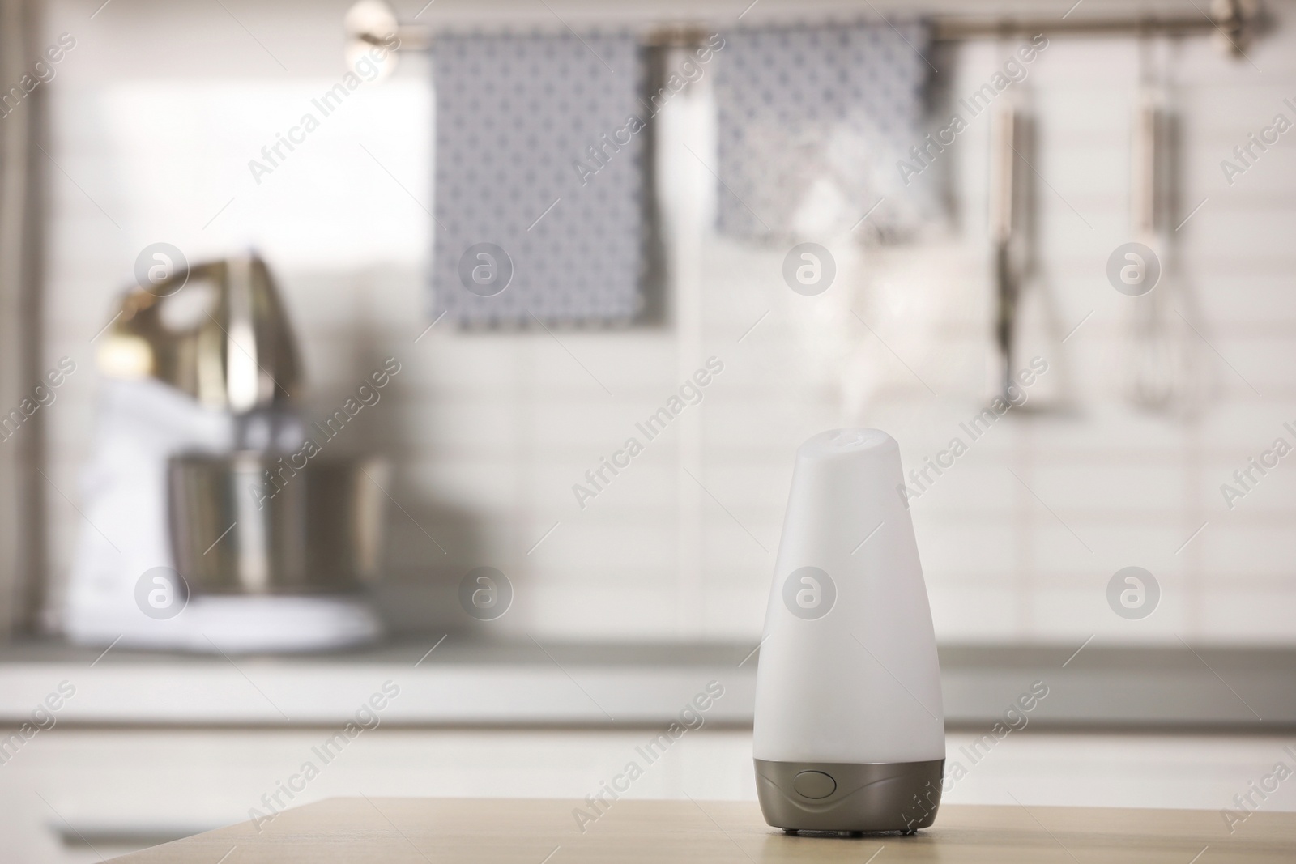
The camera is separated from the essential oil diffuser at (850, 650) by 3.0 ft.
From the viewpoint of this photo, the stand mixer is 4.9 ft away.
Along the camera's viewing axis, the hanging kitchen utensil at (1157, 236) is 5.3 ft out.
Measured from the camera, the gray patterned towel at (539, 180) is 5.4 ft away.
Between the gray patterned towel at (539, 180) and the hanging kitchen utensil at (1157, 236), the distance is 1.9 ft.
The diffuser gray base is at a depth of 3.0 ft.
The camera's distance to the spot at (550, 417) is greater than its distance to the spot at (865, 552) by 2.4 ft.
